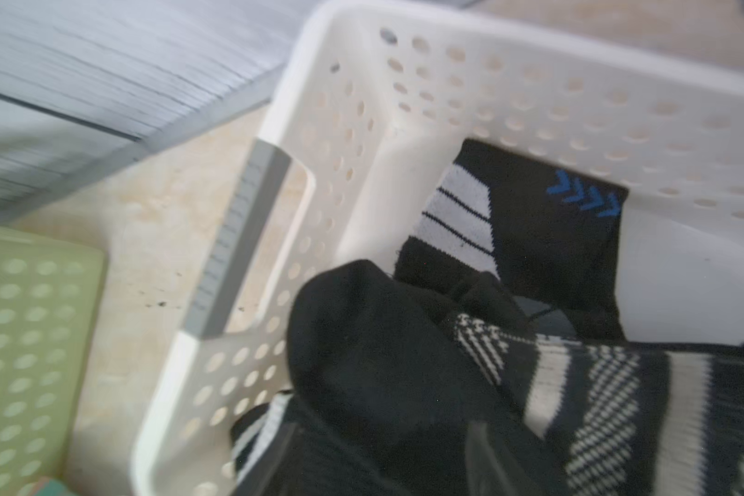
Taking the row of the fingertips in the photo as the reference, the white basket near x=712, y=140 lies above it.
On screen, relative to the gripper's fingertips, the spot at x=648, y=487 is lower.
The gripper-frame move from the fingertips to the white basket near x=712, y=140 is 113 millimeters to the right, 73 millimeters up and 51 millimeters forward.
